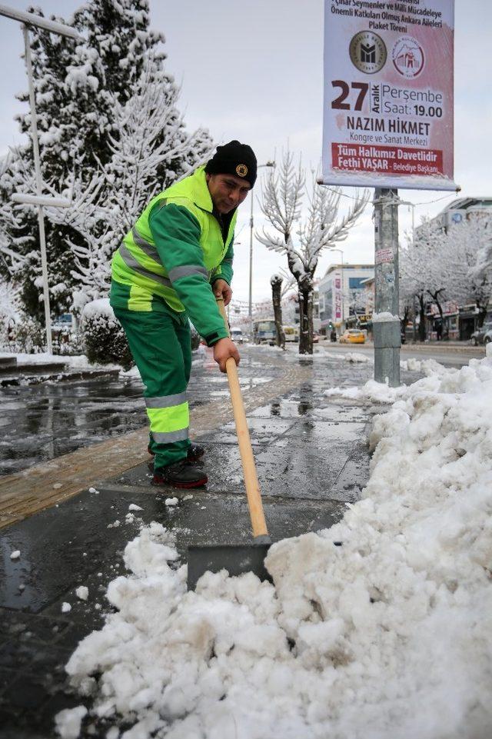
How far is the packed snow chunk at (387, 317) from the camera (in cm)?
603.1
